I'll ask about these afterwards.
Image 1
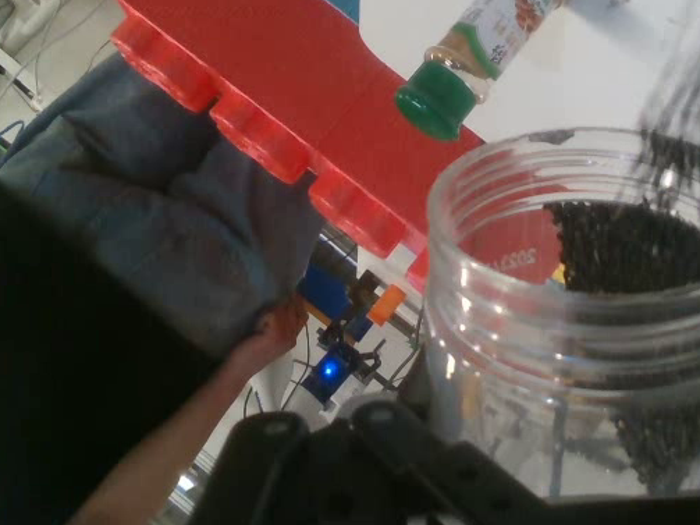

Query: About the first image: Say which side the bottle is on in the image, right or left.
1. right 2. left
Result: 1. right
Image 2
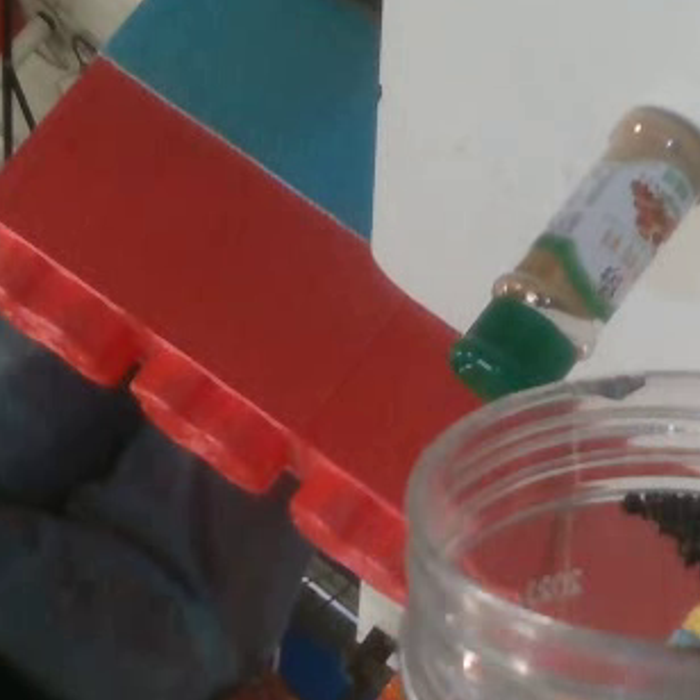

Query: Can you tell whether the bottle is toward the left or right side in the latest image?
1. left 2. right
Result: 2. right
